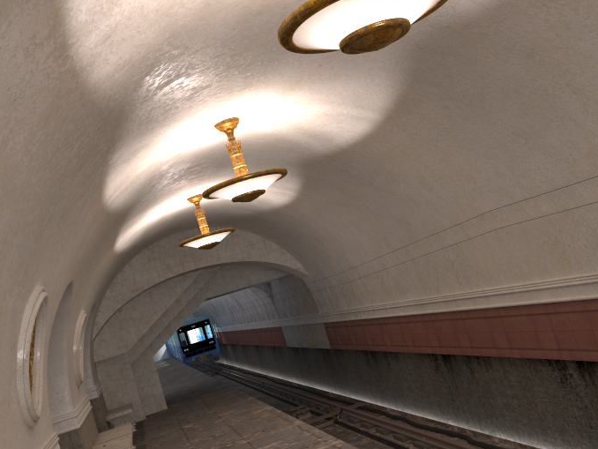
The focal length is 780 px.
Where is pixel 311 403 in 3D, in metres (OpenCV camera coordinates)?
(0.33, 4.58, 19.98)

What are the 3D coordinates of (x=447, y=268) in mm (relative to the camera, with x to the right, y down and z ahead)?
(2135, 634, 11226)

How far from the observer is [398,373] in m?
15.2

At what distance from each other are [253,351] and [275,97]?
1019 inches

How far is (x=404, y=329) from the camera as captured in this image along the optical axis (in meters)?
13.9

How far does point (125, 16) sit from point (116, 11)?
18 cm

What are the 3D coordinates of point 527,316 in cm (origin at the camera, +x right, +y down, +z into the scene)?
(277, 111, 945)

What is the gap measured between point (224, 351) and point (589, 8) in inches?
1594

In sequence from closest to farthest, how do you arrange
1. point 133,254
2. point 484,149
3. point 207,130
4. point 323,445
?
point 484,149 → point 207,130 → point 323,445 → point 133,254

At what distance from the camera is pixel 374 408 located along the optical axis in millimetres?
17033

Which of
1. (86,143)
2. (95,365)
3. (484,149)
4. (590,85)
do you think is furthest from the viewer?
(95,365)

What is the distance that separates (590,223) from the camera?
25.0 ft

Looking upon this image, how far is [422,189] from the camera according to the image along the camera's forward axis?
10.3m

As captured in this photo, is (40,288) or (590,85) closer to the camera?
(590,85)

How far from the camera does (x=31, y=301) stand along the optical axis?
21.7 ft

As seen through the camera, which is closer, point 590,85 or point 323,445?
point 590,85

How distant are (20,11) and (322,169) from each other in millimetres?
8550

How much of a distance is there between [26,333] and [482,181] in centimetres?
519

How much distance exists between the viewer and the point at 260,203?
1500cm

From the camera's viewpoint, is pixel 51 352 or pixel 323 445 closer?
pixel 323 445

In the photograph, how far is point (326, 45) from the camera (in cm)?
427

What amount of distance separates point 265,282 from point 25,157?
60.8 feet

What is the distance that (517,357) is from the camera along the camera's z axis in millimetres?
10224
